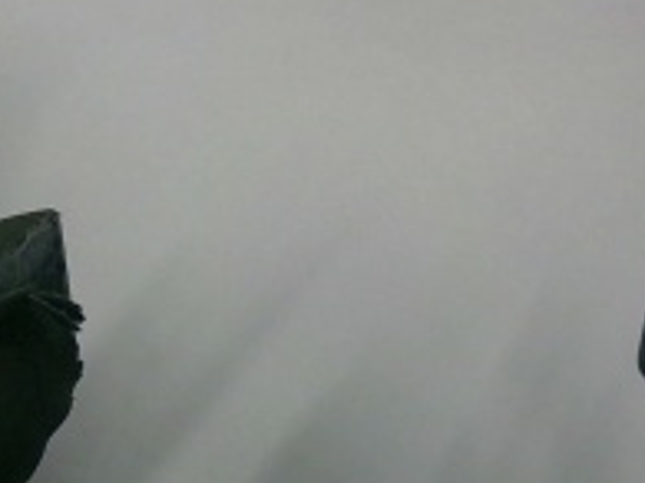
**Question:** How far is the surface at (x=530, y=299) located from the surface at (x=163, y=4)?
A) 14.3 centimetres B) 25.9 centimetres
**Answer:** A

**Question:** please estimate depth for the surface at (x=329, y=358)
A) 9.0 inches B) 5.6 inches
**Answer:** B

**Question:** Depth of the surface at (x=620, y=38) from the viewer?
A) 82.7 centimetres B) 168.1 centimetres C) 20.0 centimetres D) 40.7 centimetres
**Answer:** C

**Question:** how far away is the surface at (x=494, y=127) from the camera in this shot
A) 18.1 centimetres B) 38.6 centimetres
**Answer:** A

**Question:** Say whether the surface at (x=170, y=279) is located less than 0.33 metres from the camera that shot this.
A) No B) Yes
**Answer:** B

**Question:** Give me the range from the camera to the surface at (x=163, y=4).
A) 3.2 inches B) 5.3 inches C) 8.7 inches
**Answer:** C

